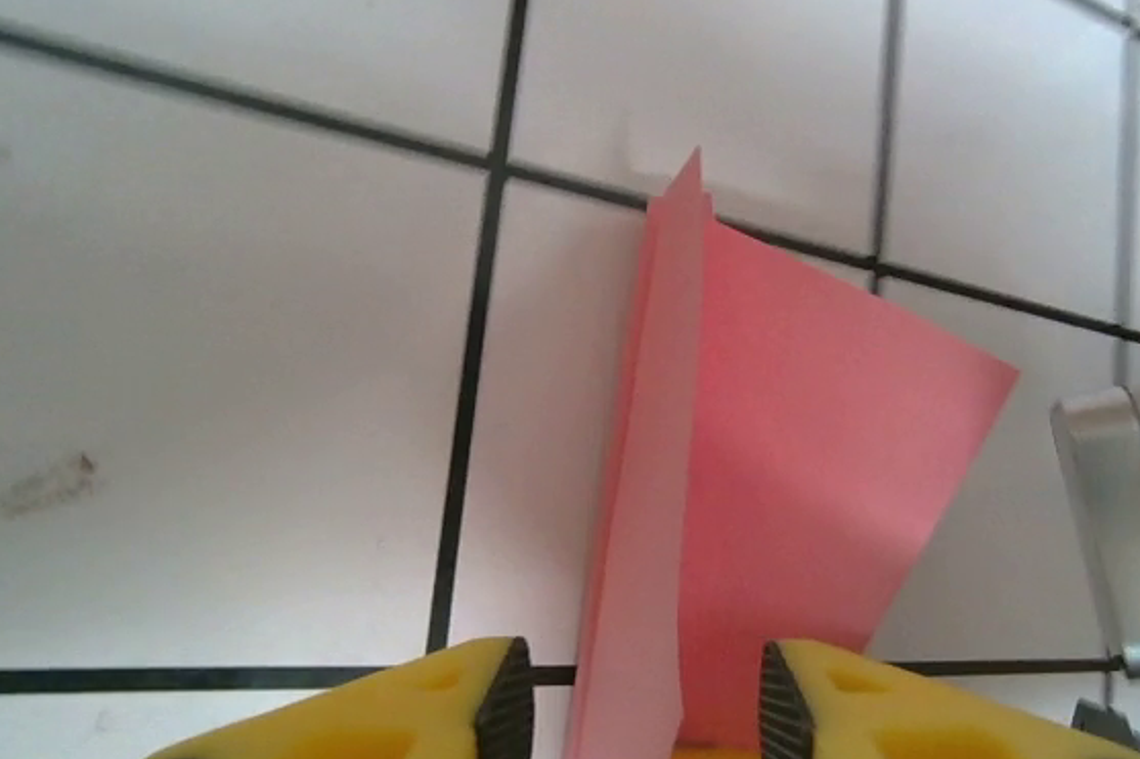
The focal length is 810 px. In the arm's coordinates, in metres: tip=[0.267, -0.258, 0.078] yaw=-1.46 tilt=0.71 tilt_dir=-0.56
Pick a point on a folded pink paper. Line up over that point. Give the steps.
Folded pink paper: pixel (803, 461)
Where the gripper would land: (472, 581)
Gap right in the image ≈ 0.078 m
Gap up in the image ≈ 0.023 m
Image right, in the arm's axes = (cos(yaw), sin(yaw)) = (cos(-1.46), sin(-1.46)) = (0.111, -0.994)
Image up, in the arm's axes = (-sin(yaw), cos(yaw)) = (0.994, 0.111)
Move = gap right × image right + gap up × image up = 0.078 × (0.111, -0.994) + 0.023 × (0.994, 0.111) = (0.032, -0.075) m
New position = tip + move = (0.267, -0.258) + (0.032, -0.075) = (0.299, -0.333) m
Distance to move = √(0.032² + (-0.075)²) = 0.082 m
Lined up before moving (within 0.02 m)? 0.082 ≥ 0.02, so no
